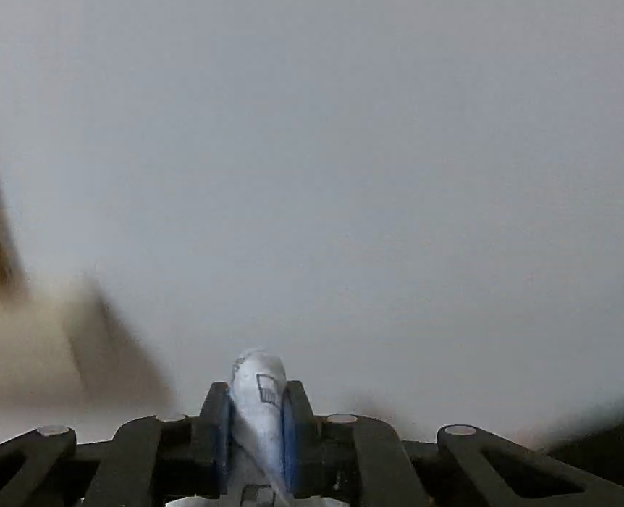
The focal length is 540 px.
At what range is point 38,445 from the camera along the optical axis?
8.0cm

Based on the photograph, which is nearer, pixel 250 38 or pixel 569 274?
pixel 250 38

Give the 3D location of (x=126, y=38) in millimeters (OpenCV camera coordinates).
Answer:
(-65, -77, 175)

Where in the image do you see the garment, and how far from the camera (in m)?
(258,382), 0.123 m

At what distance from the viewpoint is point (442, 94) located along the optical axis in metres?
0.189

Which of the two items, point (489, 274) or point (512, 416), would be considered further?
point (512, 416)

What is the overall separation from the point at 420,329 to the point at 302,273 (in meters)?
0.057

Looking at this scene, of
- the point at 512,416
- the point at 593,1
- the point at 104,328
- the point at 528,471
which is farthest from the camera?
the point at 512,416

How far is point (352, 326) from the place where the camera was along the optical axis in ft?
0.743

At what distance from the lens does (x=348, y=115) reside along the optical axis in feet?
0.627

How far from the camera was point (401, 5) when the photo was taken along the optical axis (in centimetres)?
17.6

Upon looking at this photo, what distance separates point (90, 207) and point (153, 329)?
0.059 metres

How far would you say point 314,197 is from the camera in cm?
20.3

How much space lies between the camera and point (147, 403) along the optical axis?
0.240 metres

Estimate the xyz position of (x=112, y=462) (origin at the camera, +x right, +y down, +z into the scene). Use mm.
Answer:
(-31, 33, 78)

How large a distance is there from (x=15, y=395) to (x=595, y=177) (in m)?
0.288

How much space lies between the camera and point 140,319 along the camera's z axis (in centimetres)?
22.1

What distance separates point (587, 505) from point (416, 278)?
0.516ft
